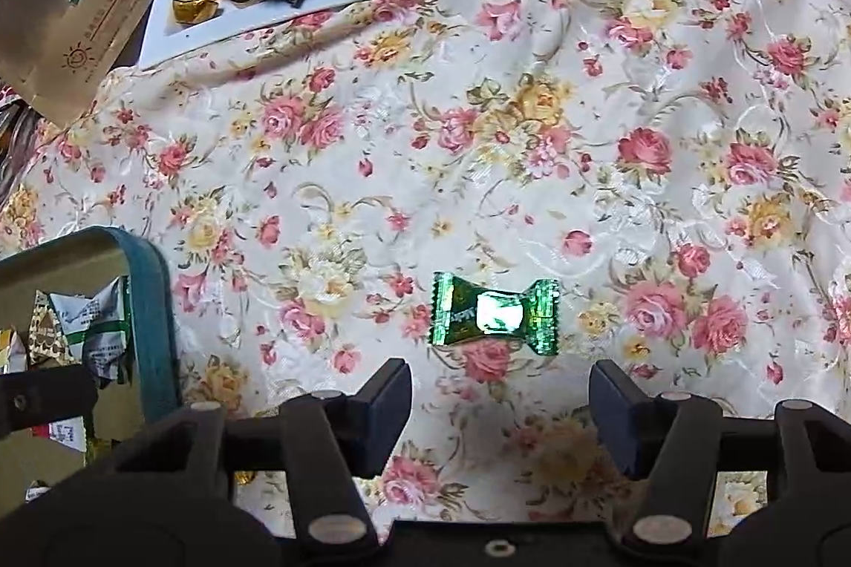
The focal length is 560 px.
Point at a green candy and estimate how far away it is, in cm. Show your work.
Pixel: (467, 310)
Edge pixels: (432, 310), (556, 318)
Size in the image = √((556 - 432)² + (318 - 310)²) = 124 px
Real size ≈ 5.6 cm
Depth = focal length · real size / size in the image = 560 · 5.6 / 124 = 25.3 cm
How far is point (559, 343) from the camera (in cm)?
24.9
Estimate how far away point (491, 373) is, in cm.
25.1
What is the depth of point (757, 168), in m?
0.26
